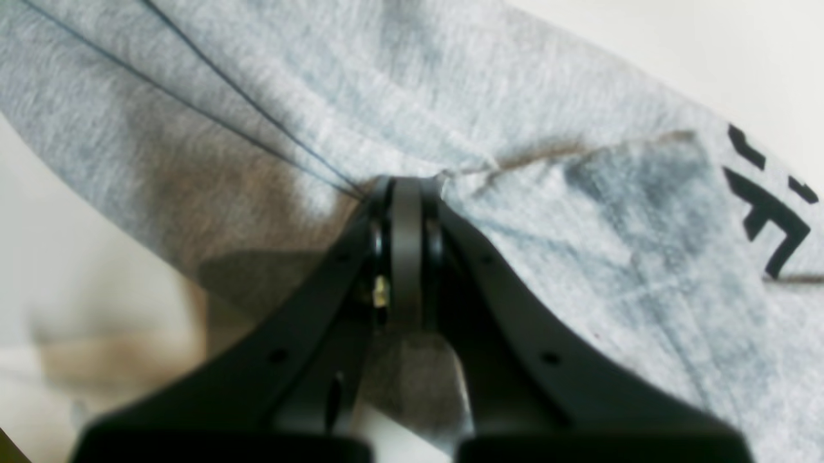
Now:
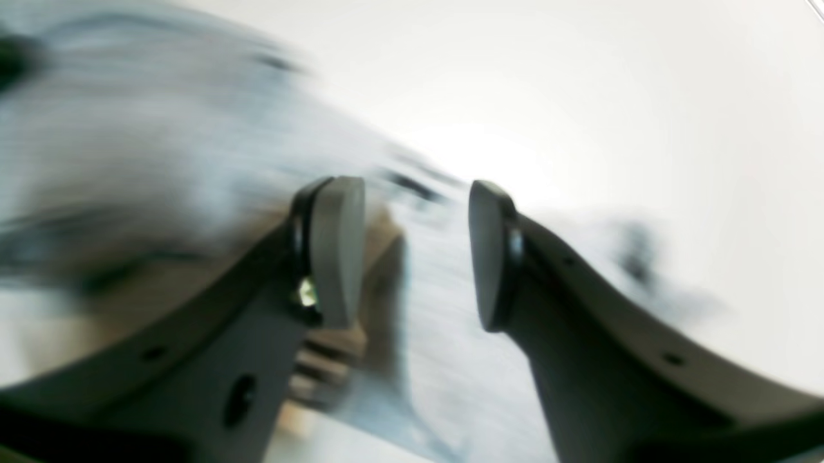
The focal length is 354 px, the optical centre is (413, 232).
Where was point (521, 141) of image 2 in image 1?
[821, 83]
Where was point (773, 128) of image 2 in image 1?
out of view
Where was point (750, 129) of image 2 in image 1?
out of view
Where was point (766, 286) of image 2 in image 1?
out of view
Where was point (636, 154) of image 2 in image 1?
out of view
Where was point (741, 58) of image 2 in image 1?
out of view
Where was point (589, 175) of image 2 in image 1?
out of view
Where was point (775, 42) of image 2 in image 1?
out of view
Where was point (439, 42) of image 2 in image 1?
out of view
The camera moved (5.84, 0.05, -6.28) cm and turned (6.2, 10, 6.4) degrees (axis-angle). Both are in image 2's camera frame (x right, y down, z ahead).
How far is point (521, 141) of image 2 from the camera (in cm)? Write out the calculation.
Same point in image 1: (821, 83)
Lens distortion: too large to triangulate
Depth ≈ 23.2 cm
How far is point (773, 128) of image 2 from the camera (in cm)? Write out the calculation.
Same point in image 1: out of view, so can't triangulate
Depth ≈ 28.7 cm
